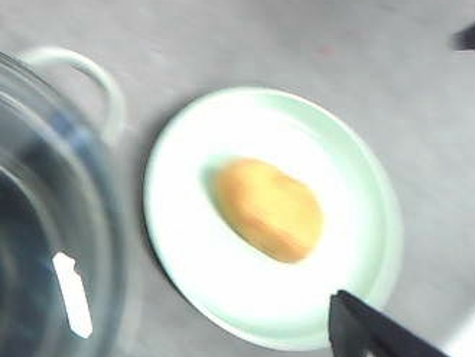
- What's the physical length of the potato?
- About 88 mm.
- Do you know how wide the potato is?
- About 57 mm.
